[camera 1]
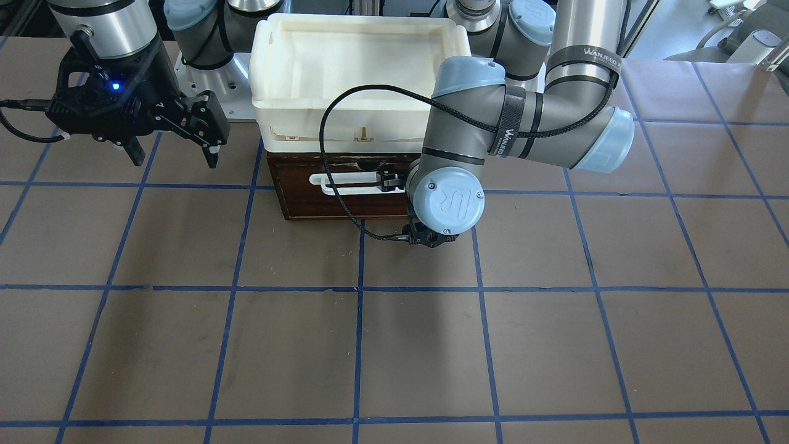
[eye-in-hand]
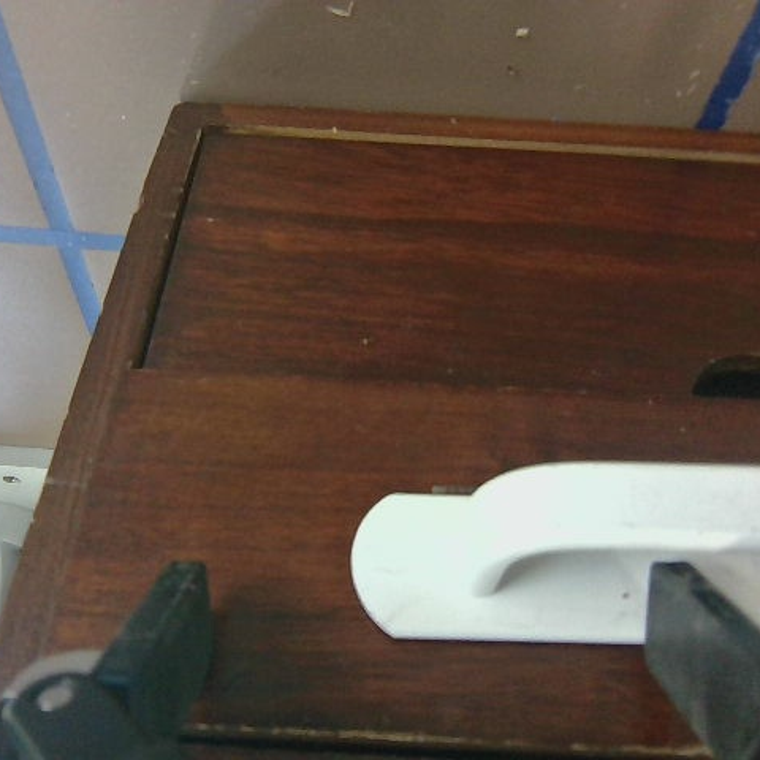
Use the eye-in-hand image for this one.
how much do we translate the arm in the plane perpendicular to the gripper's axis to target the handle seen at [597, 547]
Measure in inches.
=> Right: 1.2 in; up: 0.5 in.
